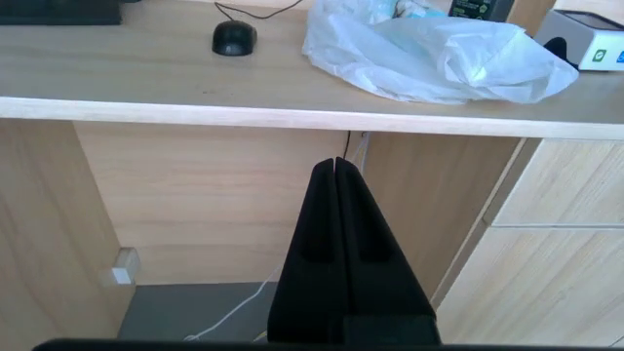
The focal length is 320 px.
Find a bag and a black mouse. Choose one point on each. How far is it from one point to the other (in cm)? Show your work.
Bag: pixel (445, 59), depth ~ 30.2 cm
Black mouse: pixel (235, 35), depth ~ 39.3 cm
Offset in the image plane ~ 23.2 cm
Depth offset = 39.3 - 30.2 = 9.1 cm
Straight-line distance = sqrt(offset in the image plane**2 + depth offset**2) = sqrt(23.2**2 + 9.1**2) = 24.9 cm
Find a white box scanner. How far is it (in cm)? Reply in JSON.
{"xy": [581, 35], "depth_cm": 45.0}
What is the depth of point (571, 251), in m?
0.46
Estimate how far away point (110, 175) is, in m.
0.85
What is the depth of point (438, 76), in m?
0.32
